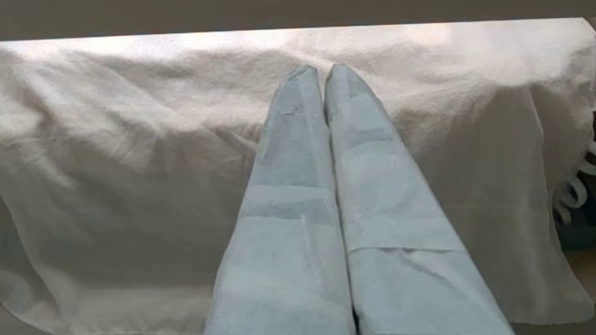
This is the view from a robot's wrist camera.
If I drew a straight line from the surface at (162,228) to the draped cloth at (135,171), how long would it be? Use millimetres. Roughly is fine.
Around 77 mm.

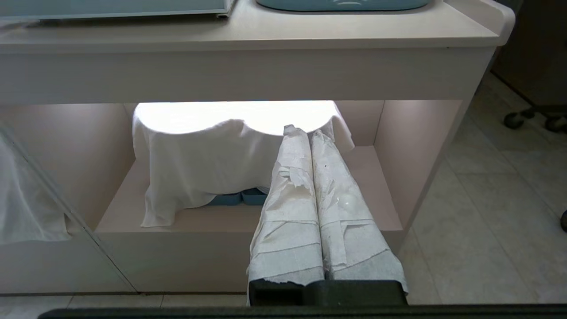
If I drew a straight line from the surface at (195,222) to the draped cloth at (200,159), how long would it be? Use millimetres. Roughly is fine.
Around 187 mm.

